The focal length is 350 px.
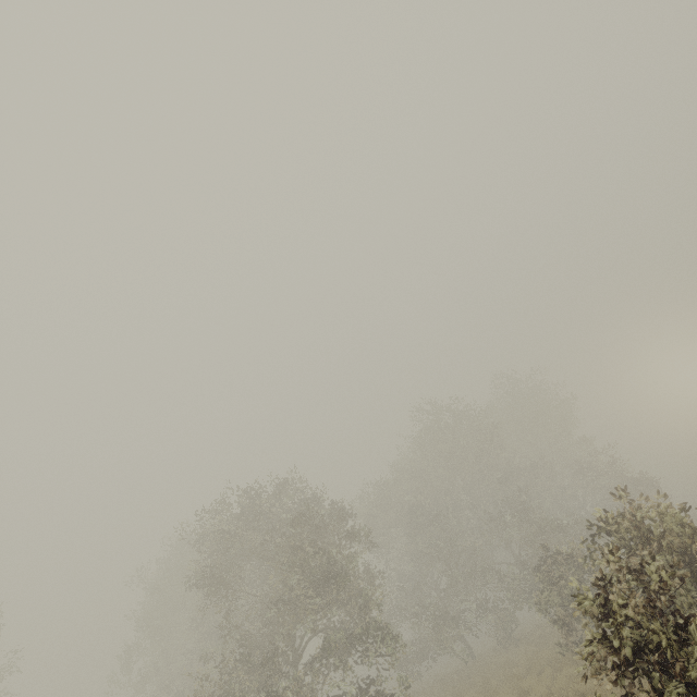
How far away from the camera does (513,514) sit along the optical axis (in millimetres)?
23047

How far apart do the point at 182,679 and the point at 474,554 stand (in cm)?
2305

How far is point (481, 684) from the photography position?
17297mm

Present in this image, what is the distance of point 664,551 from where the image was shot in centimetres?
791

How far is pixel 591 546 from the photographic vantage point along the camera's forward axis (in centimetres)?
850

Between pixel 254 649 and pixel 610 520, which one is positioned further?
pixel 254 649

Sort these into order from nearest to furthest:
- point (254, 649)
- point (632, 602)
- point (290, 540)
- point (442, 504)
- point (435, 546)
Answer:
1. point (632, 602)
2. point (290, 540)
3. point (254, 649)
4. point (435, 546)
5. point (442, 504)

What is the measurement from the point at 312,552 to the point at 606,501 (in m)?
31.9

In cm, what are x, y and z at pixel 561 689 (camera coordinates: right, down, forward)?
(683, 1095, 1118)

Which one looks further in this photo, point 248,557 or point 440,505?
point 440,505

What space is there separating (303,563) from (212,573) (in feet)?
15.8

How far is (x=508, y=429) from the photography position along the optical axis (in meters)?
32.9

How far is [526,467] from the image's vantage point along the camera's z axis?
2855cm

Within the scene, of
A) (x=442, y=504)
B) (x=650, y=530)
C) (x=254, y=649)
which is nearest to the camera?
(x=650, y=530)

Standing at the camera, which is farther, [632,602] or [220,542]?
[220,542]

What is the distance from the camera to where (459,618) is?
24453 mm

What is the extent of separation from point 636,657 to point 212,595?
16287 millimetres

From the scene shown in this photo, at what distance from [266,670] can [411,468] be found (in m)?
21.2

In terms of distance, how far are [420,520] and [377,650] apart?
12.3 metres

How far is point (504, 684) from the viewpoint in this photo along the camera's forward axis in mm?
14961

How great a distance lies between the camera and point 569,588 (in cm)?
1396
